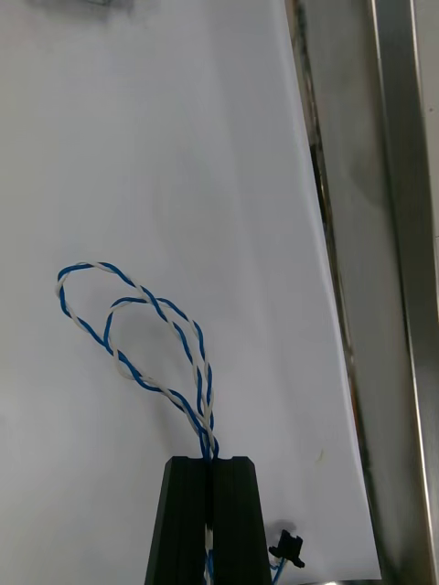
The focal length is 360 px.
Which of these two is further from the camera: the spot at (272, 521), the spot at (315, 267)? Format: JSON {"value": "spot at (272, 521)"}
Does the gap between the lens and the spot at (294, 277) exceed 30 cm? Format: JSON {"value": false}
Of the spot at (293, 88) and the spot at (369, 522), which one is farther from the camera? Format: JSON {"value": "spot at (369, 522)"}
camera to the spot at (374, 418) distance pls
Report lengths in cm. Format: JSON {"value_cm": 13.6}
